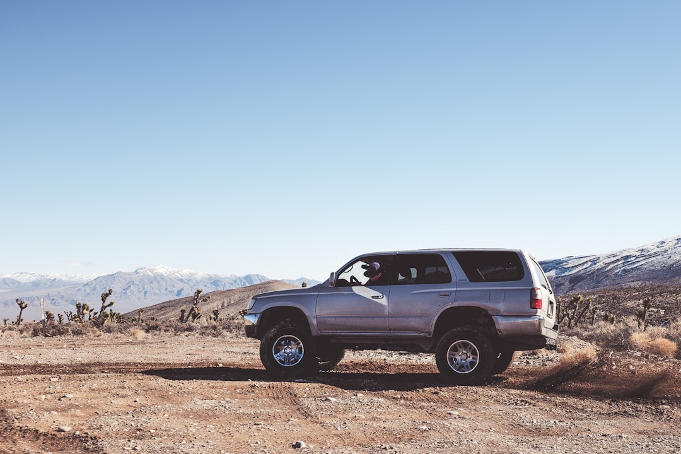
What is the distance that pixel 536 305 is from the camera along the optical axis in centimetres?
979

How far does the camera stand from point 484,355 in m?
9.93

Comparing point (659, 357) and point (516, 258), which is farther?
point (659, 357)

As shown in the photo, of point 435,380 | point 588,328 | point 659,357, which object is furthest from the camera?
point 588,328

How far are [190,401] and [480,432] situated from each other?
3721 mm

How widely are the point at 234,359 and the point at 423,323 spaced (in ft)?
19.5

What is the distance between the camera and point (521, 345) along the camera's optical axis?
9.92 m

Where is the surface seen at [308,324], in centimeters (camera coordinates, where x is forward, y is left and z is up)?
(1121, 57, -173)

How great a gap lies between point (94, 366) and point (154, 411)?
576 centimetres

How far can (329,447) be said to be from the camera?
619 centimetres

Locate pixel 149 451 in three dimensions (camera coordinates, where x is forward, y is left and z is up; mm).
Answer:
(5844, 1767, -2077)

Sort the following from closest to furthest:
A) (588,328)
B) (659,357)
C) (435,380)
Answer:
(435,380), (659,357), (588,328)

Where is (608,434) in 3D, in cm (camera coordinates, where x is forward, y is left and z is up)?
(702, -298, -231)

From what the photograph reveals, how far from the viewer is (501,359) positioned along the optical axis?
37.3 feet

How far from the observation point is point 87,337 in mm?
22469

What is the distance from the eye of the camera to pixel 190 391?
29.1 ft

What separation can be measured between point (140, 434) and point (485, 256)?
6.28m

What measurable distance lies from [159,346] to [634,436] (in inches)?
575

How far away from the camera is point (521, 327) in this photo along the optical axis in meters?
9.83

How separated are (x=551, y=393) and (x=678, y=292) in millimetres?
60538

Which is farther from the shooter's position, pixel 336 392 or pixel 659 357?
pixel 659 357

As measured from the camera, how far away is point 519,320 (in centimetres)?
984

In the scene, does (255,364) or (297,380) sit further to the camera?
(255,364)
